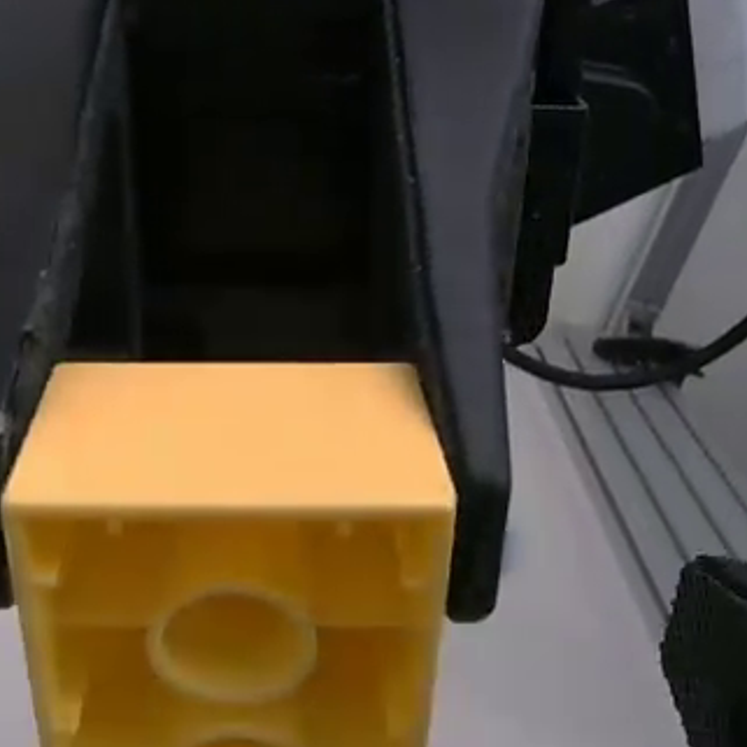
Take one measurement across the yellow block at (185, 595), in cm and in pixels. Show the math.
True size ≈ 3.0 cm
Endpoints: (15, 595), (445, 595)
Size in pixels = 445 − 15 = 430 px
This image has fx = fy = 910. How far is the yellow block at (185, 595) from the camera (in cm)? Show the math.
Depth = focal length × true size ÷ size in pixels = 910 × 3.0 ÷ 430 = 6.3 cm
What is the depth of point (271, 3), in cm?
12.7
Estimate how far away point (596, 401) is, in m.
0.801
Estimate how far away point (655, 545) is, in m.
0.623
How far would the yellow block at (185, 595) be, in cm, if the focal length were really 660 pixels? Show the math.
Depth = focal length × true size ÷ size in pixels = 660 × 3.0 ÷ 430 = 4.6 cm
